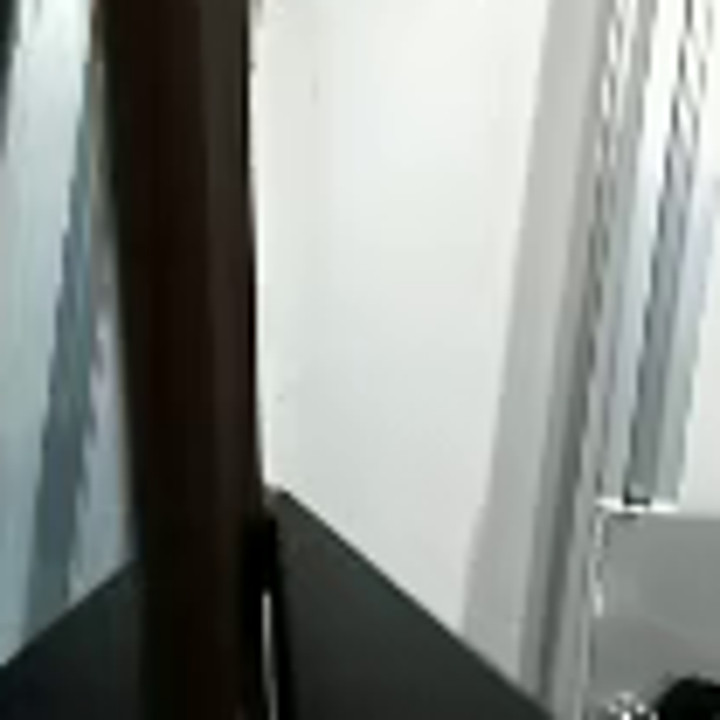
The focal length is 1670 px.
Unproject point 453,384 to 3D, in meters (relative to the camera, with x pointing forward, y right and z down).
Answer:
(0.325, 0.018, 0.005)

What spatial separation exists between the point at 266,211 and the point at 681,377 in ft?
0.32

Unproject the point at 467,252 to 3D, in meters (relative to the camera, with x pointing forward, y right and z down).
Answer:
(0.323, 0.021, -0.021)

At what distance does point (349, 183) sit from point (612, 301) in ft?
0.20

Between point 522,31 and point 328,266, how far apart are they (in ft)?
0.20

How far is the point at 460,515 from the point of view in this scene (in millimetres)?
330

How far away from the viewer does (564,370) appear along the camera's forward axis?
33.7cm

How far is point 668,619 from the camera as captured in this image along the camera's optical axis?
1.150ft

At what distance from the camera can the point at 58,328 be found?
288 millimetres

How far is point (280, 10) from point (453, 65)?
0.04 m

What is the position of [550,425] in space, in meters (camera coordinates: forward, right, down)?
(0.337, 0.038, 0.013)

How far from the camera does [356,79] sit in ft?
1.01

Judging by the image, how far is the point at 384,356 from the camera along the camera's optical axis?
31.8 centimetres

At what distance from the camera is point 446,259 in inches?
12.65

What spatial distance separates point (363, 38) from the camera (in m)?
0.31

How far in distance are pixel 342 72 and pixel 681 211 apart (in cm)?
7.9

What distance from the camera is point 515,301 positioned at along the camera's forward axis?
1.080 ft

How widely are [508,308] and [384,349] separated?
0.092ft
